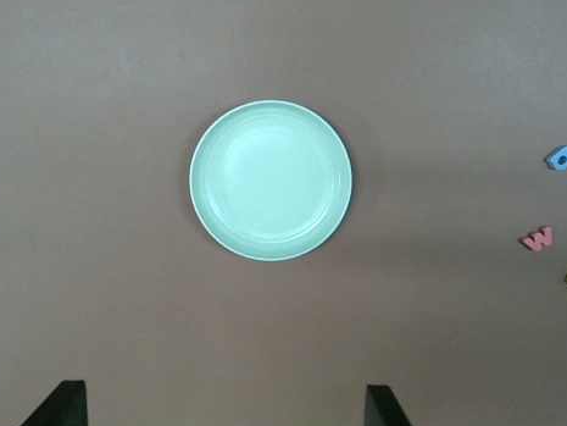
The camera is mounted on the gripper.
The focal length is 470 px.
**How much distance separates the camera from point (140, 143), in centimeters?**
59 cm.

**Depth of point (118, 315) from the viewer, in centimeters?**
65 cm.

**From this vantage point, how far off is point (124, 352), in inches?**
26 in.

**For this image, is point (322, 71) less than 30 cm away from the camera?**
No.

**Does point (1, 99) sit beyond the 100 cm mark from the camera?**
No.

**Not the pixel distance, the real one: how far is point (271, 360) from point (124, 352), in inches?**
8 in.

